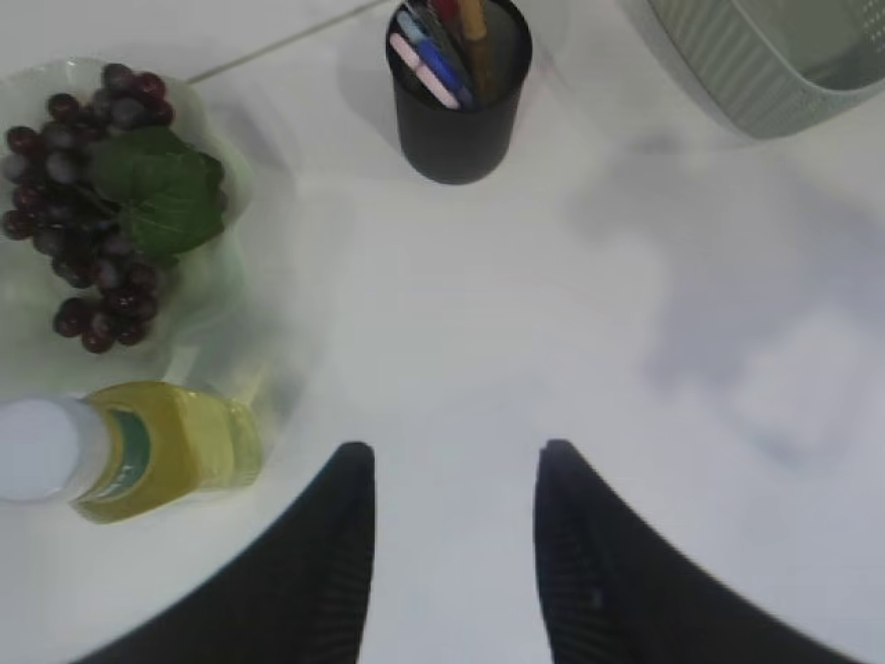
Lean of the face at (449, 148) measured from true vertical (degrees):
1 deg
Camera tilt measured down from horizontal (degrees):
80 deg
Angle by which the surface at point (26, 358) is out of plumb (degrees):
36 deg
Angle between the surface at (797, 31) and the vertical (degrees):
86 deg
